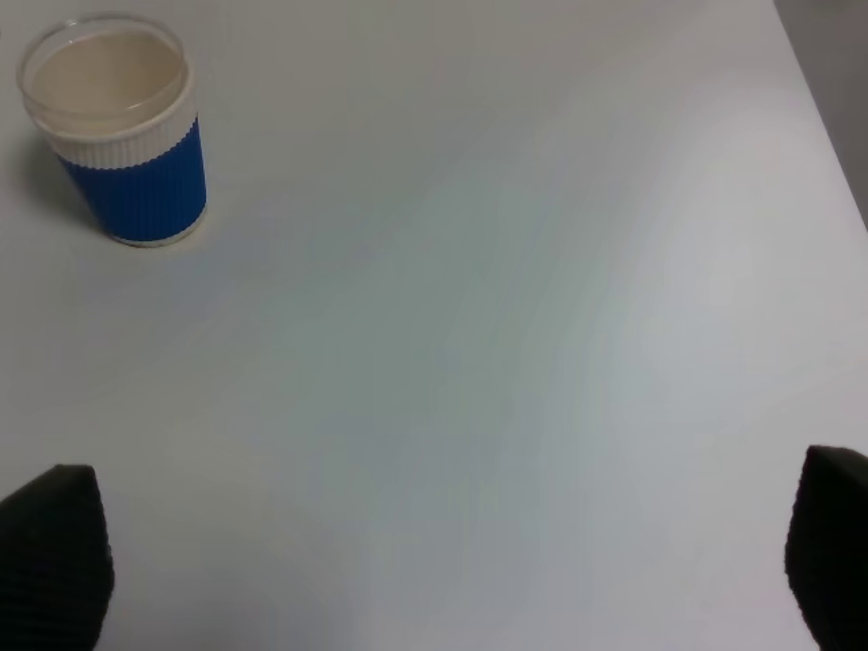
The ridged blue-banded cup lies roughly 13.4 inches from the fingertips.
